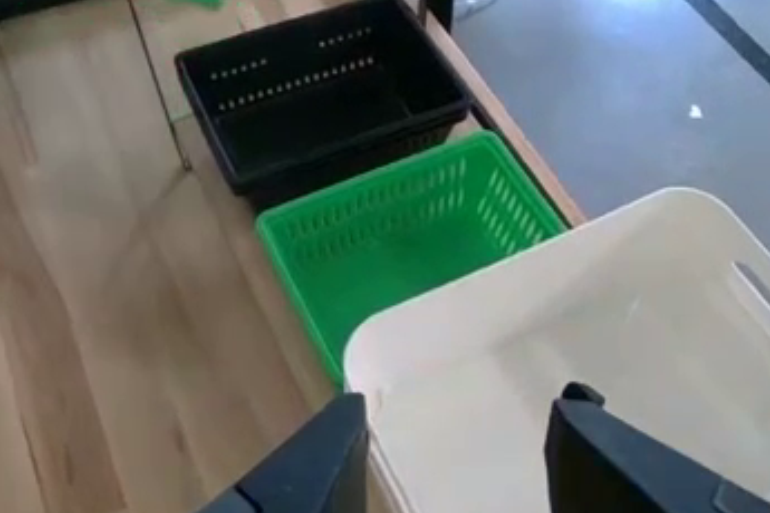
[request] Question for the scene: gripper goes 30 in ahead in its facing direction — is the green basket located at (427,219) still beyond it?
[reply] Nope
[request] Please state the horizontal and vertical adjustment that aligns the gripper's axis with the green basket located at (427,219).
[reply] 0.4 in right; 2.3 in down
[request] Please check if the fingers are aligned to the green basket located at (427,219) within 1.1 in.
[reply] Nope
